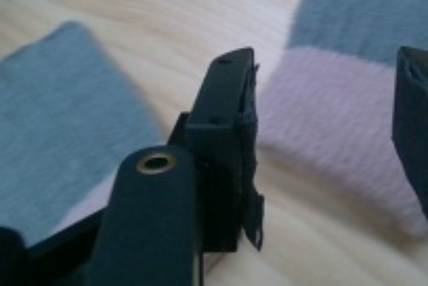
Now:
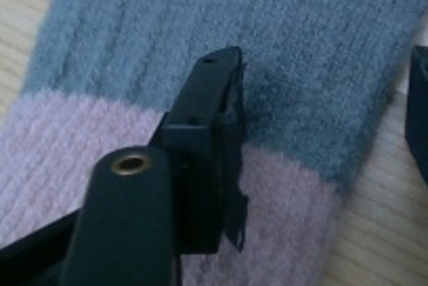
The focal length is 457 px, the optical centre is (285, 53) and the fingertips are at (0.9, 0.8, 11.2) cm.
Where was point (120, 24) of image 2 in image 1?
[350, 18]
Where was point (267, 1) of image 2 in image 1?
out of view
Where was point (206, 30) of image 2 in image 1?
[405, 27]
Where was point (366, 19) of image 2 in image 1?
out of view
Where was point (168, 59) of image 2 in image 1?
[381, 39]
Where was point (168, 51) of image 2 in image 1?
[382, 36]
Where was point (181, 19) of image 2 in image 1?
[389, 20]
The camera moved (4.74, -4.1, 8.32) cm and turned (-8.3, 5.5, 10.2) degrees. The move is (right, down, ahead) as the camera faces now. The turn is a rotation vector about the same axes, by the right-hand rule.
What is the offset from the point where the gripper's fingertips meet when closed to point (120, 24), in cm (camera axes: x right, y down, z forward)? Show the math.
Same point in image 1: (350, 18)
Lens distortion: small
With the camera's turn undone = (350, 18) rotated by (8.3, -5.5, -10.2) degrees = (294, -56)
Disparity in x = 294 - 120 = 174 px
Pixels from centre = 294 - 285 = 9 px
Depth = (focal length * move right - pixels from centre * move ahead) / disparity = (457 * 4.74 - 9 * 8.32) / 174 = (2166.18 - 74.88) / 174 = 2091.3 / 174 = 12.0 cm
Right of the camera = (x - centre x) * depth / focal length = (120 - 285) * 12.0 / 457 = -4.3 cm
Down from the camera = (y - centre y) * depth / focal length = (24 - 53) * 12.0 / 457 = -0.8 cm
Offset = (right, down, depth) - fingertips = (-4.3, -0.8, 12.0) - (0.9, 0.8, 11.2) = (-5.2, -1.6, 0.8) cm
Between the fingers? no
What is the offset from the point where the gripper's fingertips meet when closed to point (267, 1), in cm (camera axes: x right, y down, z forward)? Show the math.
Same point in image 1: out of view, so can't triangulate
Estimated depth ~ 11.2 cm
Right of the camera = (x - centre x) * depth / focal length = (267 - 285) * 11.2 / 457 = -0.4 cm
Down from the camera = (y - centre y) * depth / focal length = (1 - 53) * 11.2 / 457 = -1.3 cm
Offset = (right, down, depth) - fingertips = (-0.4, -1.3, 11.2) - (0.9, 0.8, 11.2) = (-1.3, -2.1, 0.0) cm
Between the fingers? no
